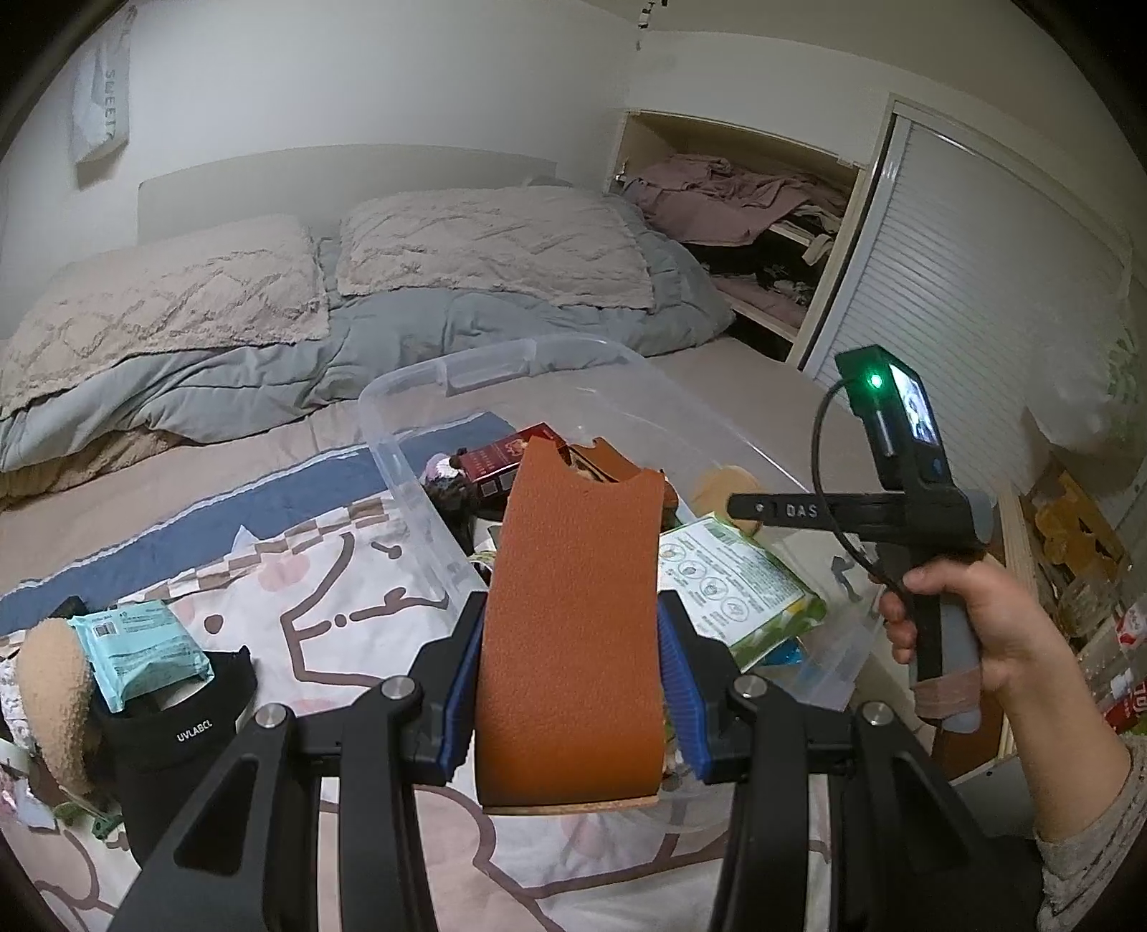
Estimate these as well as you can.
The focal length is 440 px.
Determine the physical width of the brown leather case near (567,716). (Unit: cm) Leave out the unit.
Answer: 4.0
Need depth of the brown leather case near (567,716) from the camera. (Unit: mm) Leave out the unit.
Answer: 86
